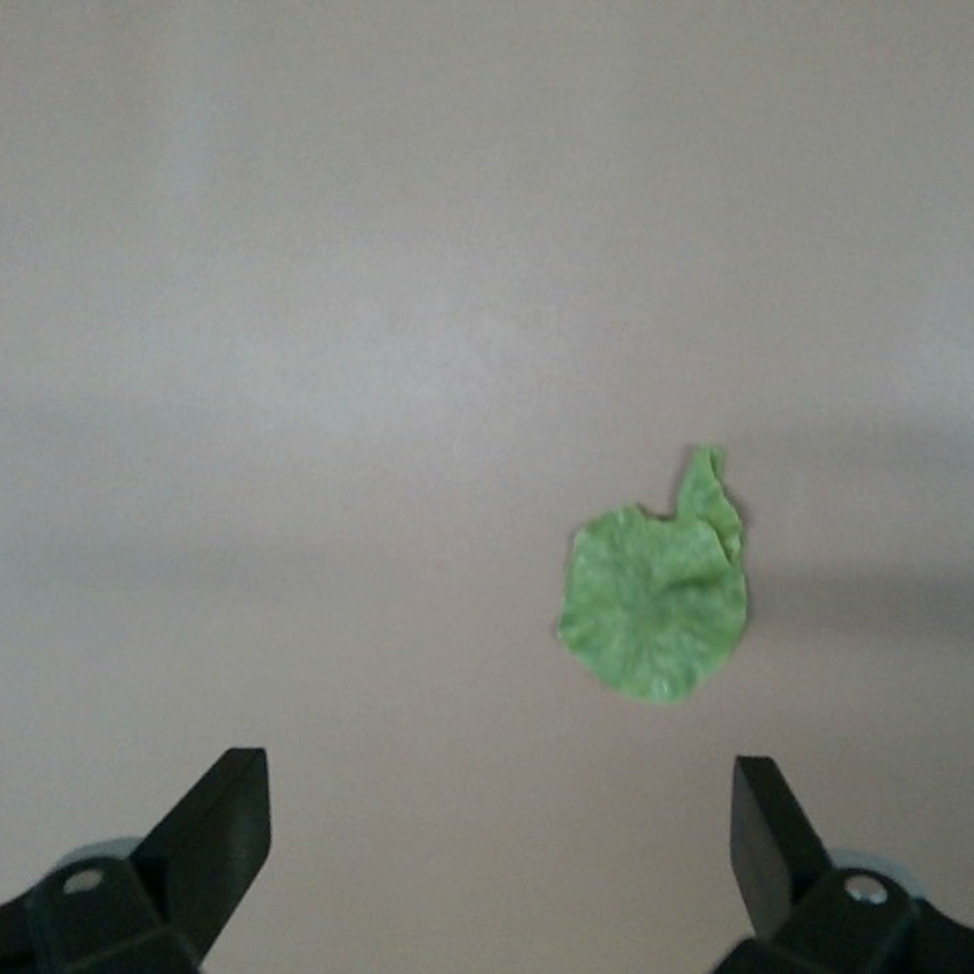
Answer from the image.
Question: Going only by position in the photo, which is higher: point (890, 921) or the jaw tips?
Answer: The jaw tips

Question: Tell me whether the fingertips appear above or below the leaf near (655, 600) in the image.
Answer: Below

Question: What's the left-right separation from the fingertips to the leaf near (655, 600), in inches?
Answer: Right 2.7 in

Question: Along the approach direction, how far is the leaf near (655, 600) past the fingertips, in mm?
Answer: 288 mm

